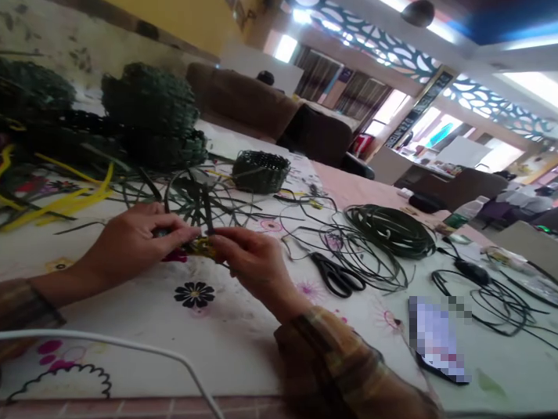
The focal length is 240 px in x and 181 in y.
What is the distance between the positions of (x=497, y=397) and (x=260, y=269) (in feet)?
1.46

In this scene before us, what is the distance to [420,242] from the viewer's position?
70.2cm

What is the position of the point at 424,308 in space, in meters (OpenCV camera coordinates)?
(0.287, 0.259, 0.448)

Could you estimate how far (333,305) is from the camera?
0.38 metres

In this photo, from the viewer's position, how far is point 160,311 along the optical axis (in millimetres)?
282

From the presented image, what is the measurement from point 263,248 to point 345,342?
152 millimetres

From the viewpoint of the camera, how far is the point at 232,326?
29.0cm

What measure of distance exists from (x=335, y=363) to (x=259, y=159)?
632mm

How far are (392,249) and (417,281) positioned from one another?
4.96 inches

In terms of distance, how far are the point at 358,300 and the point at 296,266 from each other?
0.13 m

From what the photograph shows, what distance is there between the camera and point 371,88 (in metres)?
5.18

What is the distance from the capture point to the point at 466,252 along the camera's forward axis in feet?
2.71

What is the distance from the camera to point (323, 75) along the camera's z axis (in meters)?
4.70

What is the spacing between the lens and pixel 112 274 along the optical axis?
0.23 meters

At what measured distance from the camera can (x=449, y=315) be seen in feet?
1.45

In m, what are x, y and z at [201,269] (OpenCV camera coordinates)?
(-0.115, 0.121, 0.363)

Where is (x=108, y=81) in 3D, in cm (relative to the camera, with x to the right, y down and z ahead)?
(-31.0, -30.7, 48.6)

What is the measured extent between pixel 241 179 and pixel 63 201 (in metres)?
0.36
